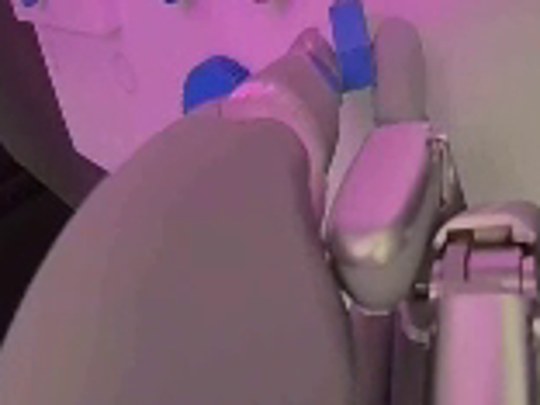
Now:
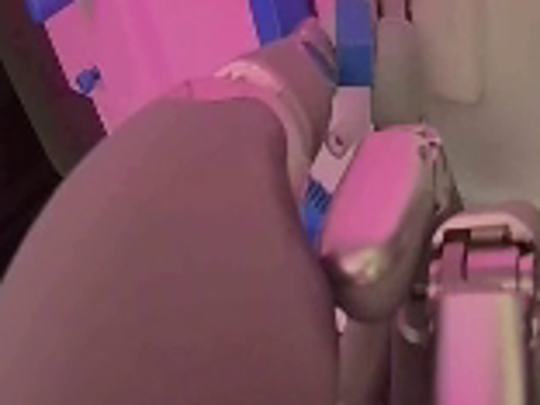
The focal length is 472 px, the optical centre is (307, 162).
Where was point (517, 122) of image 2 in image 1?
out of view
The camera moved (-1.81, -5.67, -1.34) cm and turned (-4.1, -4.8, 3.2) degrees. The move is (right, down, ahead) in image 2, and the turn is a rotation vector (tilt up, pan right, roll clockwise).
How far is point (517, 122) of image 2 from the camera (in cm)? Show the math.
Same point in image 1: out of view, so can't triangulate
Depth ≈ 13.9 cm
